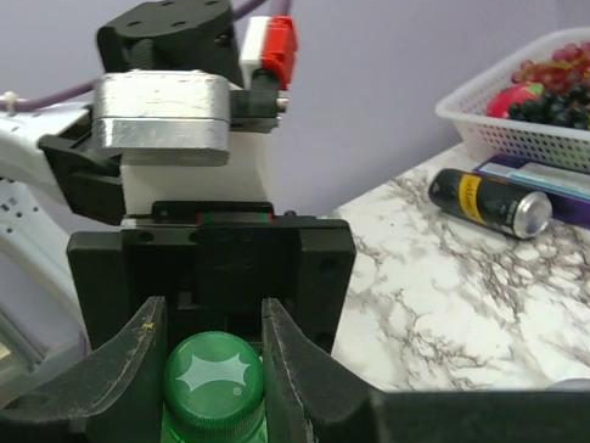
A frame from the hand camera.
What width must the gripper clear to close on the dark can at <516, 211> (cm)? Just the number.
5.7

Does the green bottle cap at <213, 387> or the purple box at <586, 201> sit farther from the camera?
purple box

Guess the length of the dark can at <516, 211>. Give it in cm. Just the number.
14.8

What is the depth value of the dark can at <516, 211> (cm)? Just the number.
53.8

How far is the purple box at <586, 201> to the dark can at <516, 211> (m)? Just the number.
0.069

